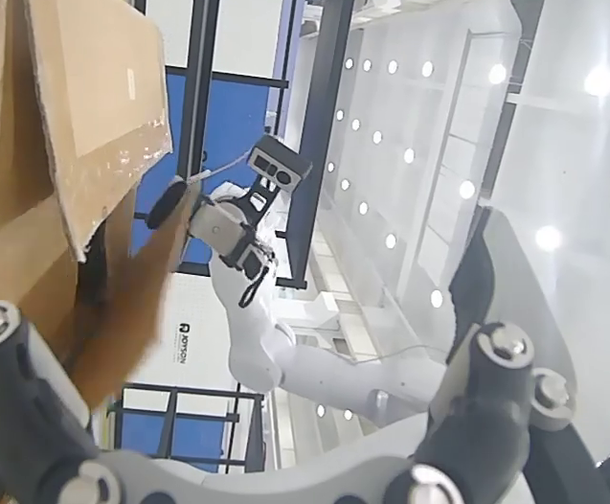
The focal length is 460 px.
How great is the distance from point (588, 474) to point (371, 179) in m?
7.648

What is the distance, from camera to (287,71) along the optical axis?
3081 mm

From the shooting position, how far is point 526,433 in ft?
0.260

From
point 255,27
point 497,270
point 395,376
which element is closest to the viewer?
point 497,270

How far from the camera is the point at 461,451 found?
7.4 cm

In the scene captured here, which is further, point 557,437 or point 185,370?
point 185,370

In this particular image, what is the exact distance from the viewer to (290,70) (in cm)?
308.7

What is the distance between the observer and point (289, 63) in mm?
3067

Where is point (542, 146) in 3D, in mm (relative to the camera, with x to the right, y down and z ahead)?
(2910, -1297, 5759)

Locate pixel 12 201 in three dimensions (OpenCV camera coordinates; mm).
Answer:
(-112, -18, 164)

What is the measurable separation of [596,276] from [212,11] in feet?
18.435

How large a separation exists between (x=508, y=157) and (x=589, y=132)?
3.536 feet

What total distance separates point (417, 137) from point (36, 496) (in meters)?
7.740

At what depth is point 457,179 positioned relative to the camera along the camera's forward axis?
689.0 cm

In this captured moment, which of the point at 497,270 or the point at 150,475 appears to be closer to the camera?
the point at 150,475

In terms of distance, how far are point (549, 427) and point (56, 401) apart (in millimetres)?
83

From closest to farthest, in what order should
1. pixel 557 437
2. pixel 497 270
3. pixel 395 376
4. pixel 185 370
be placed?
pixel 557 437, pixel 497 270, pixel 395 376, pixel 185 370

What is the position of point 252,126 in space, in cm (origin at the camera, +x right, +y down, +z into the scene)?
(-36.8, -87.8, 315.8)

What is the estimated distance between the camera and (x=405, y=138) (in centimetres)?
740.4

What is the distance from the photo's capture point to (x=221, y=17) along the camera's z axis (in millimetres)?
2918

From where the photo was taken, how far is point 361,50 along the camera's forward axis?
7082 mm

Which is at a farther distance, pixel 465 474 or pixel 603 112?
pixel 603 112
